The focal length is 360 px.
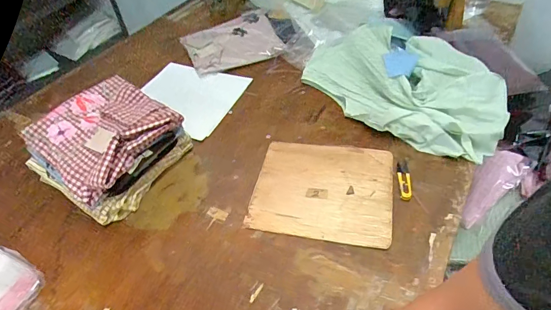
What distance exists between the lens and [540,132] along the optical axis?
1.10 m

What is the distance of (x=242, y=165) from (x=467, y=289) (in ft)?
1.86

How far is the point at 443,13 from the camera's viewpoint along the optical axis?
1.10 meters

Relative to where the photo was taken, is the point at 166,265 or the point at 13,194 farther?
the point at 13,194

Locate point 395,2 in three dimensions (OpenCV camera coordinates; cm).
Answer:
(35.7, -45.4, 108.7)

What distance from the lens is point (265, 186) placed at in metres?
0.79

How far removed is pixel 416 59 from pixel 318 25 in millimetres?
317

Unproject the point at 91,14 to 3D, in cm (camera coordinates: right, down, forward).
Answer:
(-104.1, -79.2, 205.8)

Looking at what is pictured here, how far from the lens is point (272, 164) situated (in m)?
0.83

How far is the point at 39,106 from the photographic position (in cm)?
106.3

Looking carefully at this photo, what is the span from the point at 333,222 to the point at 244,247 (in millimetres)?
180

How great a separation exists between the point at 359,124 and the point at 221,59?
0.50 metres

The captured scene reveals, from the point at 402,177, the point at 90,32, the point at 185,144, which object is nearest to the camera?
the point at 402,177

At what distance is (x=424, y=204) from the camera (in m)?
0.73

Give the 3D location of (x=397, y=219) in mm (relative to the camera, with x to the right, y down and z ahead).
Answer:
(239, 126, 711)

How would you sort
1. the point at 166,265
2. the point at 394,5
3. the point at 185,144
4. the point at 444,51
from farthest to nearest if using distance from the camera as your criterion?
1. the point at 394,5
2. the point at 444,51
3. the point at 185,144
4. the point at 166,265

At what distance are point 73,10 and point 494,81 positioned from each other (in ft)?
6.86

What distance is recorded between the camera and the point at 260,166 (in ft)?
2.70

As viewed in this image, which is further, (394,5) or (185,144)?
(394,5)

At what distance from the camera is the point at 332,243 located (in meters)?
0.68

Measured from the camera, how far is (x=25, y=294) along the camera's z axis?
654mm

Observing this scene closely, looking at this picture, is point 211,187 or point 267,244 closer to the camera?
point 267,244

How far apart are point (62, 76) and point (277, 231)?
2.12 meters
